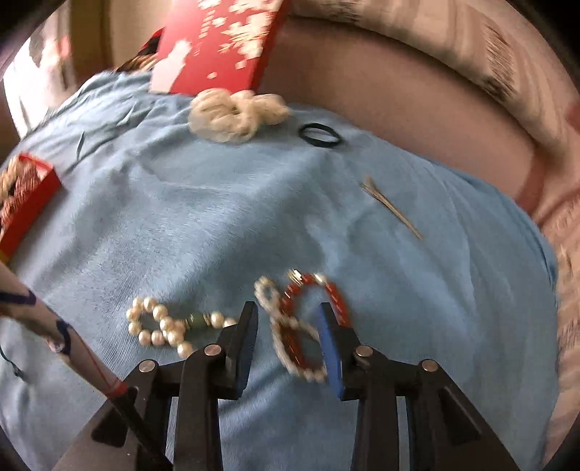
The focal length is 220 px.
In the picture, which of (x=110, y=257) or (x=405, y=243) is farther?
(x=405, y=243)

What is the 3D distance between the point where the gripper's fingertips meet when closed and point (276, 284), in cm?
2.2

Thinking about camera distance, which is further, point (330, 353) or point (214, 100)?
point (214, 100)

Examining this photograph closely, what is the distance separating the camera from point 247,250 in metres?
0.148

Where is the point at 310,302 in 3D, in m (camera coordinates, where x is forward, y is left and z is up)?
(0.142, -0.016, -0.034)

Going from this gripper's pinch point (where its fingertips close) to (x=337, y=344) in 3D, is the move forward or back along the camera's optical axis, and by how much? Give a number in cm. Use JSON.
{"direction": "back", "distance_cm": 4.7}

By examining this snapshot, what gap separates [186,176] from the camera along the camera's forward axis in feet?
0.605

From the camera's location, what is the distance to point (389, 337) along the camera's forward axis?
135 millimetres

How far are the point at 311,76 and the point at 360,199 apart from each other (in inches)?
10.71

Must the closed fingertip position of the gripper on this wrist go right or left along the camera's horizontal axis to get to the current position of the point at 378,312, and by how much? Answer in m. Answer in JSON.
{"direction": "right", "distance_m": 0.064}

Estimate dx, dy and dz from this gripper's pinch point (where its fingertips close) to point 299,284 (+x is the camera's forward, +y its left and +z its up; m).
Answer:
(0.017, -0.008, 0.013)

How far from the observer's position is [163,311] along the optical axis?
0.115 meters

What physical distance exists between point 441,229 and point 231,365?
23.1cm

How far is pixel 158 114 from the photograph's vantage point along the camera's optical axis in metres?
0.257

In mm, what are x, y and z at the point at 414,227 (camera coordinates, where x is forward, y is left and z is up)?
(192, -125, 21)

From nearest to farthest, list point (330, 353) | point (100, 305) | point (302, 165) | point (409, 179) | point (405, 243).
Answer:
point (330, 353)
point (100, 305)
point (405, 243)
point (302, 165)
point (409, 179)

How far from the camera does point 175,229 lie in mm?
151

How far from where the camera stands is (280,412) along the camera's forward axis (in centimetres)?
10.5

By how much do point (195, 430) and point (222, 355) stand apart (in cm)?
3.6

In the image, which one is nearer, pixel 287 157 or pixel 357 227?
pixel 357 227

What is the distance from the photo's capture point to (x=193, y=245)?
14.3cm

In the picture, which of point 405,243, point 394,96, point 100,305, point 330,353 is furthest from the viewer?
point 394,96

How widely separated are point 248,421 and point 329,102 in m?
0.432

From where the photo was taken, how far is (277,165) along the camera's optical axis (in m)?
0.204

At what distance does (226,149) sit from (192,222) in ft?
0.344

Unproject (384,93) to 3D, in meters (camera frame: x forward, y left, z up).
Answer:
(0.275, -0.163, 0.259)

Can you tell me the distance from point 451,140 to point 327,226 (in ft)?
1.058
